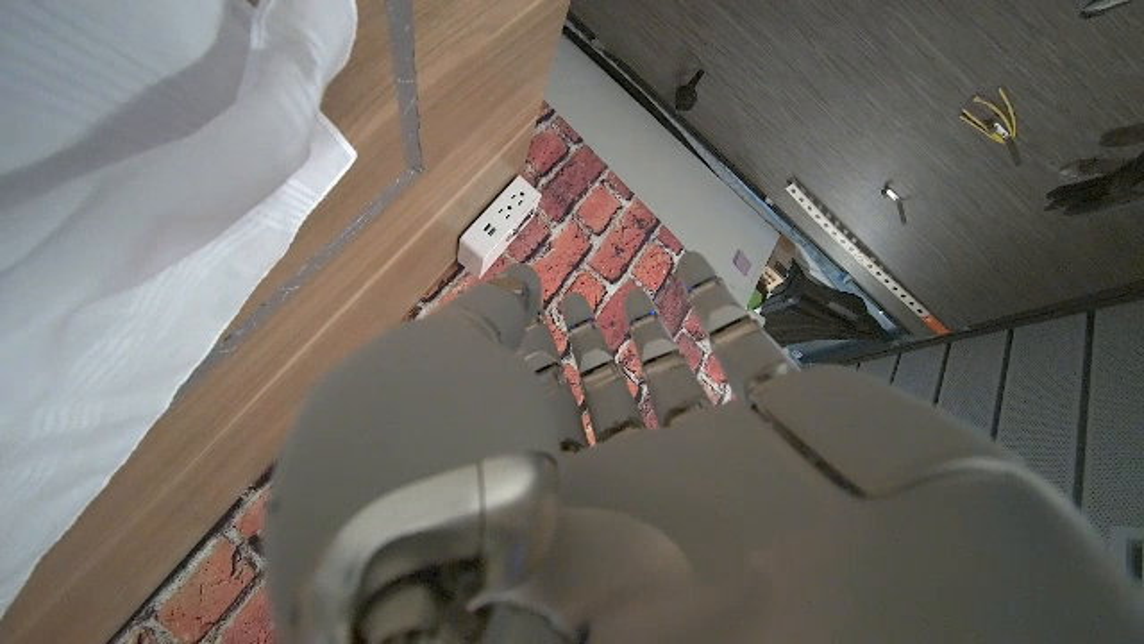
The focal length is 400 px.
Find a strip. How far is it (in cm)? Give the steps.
Pixel: (503, 215)
Edge pixels: (463, 266), (531, 184)
Size in pixels = sqrt((531 - 463)^2 + (266 - 184)^2) = 107 px
True size ≈ 15.7 cm
Distance from the camera = focal length * true size / size in pixels = 400 * 15.7 / 107 = 58.7 cm
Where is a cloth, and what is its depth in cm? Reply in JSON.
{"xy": [126, 215], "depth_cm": 16.5}
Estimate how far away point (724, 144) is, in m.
1.655
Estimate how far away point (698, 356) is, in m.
0.736
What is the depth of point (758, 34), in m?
1.331
